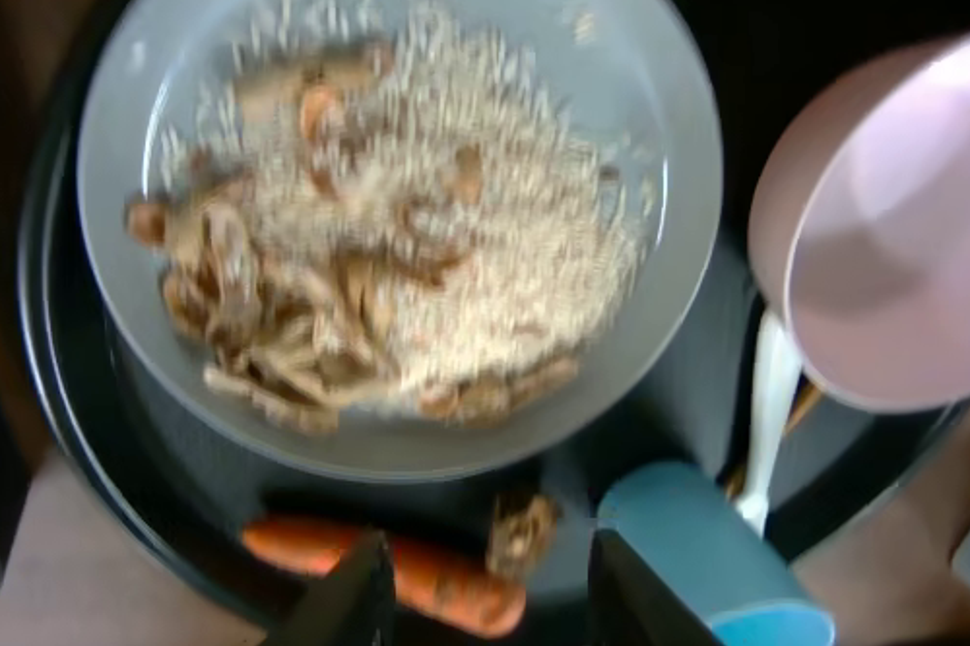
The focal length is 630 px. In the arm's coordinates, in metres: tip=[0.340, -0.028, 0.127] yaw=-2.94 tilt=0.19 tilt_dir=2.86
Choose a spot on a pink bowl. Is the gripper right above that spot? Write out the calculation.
Pink bowl: at (932, 220)
Where the gripper would land: (431, 259)
Error right in the image ≈ 0.187 m
Error up in the image ≈ -0.001 m
Image right, in the arm's axes = (cos(yaw), sin(yaw)) = (cos(-2.94), sin(-2.94)) = (-0.980, -0.200)
Image up, in the arm's axes = (-sin(yaw), cos(yaw)) = (0.200, -0.980)
Move = error right · image right + error up · image up = 0.187 · (-0.980, -0.200) + (-0.001) · (0.200, -0.980) = (-0.183, -0.036) m
Goal = tip + move = (0.340, -0.028) + (-0.183, -0.036) = (0.157, -0.064) m
Distance to move = √((-0.183)² + (-0.036)²) = 0.187 m
Lined up (within 0.02 m)? 0.187 ≥ 0.02, so no
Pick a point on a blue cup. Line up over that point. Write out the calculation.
Blue cup: at (730, 579)
Where the gripper would land: (431, 259)
Error right in the image ≈ 0.101 m
Error up in the image ≈ -0.115 m
Image right, in the arm's axes = (cos(yaw), sin(yaw)) = (cos(-2.94), sin(-2.94)) = (-0.980, -0.200)
Image up, in the arm's axes = (-sin(yaw), cos(yaw)) = (0.200, -0.980)
Move = error right · image right + error up · image up = 0.101 · (-0.980, -0.200) + (-0.115) · (0.200, -0.980) = (-0.122, 0.092) m
Goal = tip + move = (0.340, -0.028) + (-0.122, 0.092) = (0.218, 0.064) m
Distance to move = √((-0.122)² + 0.092²) = 0.153 m
Already lined up (within 0.02 m)? 0.153 ≥ 0.02, so no
